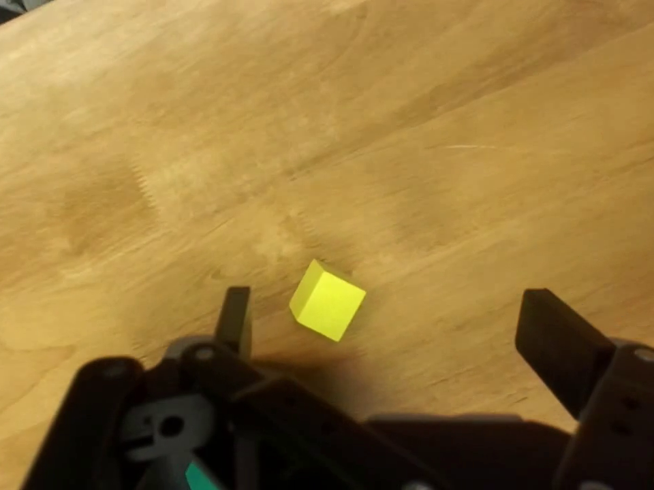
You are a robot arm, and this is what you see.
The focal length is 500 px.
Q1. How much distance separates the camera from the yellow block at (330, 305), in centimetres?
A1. around 28.6 centimetres

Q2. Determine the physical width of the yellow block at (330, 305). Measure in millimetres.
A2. around 38 millimetres

